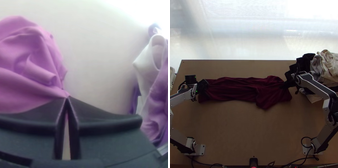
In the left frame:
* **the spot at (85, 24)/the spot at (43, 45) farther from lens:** spot at (85, 24)
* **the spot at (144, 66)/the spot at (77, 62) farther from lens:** spot at (77, 62)
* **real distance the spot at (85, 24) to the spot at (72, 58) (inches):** 2.7
